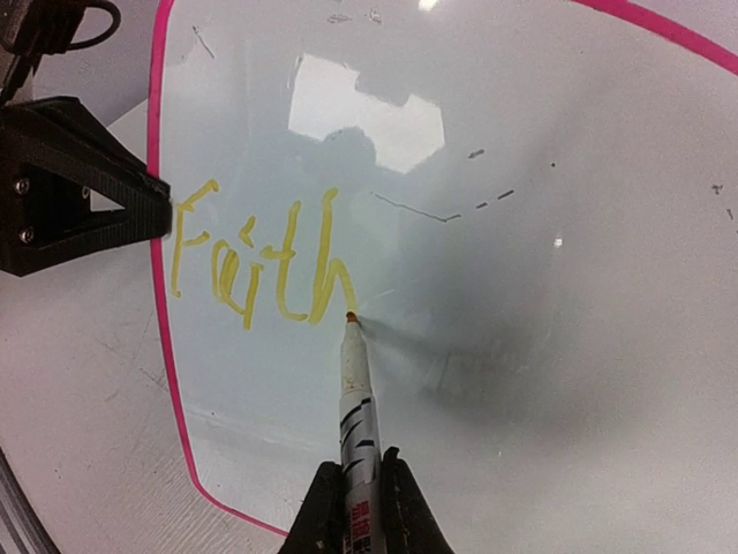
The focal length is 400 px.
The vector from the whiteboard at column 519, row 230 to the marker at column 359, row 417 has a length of 7 cm.
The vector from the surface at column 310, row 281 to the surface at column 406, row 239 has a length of 4 cm.
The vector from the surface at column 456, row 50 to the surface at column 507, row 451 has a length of 14 cm.
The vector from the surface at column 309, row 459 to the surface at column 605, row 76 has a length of 19 cm.
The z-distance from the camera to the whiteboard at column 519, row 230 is 11 cm.
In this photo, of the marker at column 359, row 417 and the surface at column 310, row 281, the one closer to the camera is the marker at column 359, row 417.
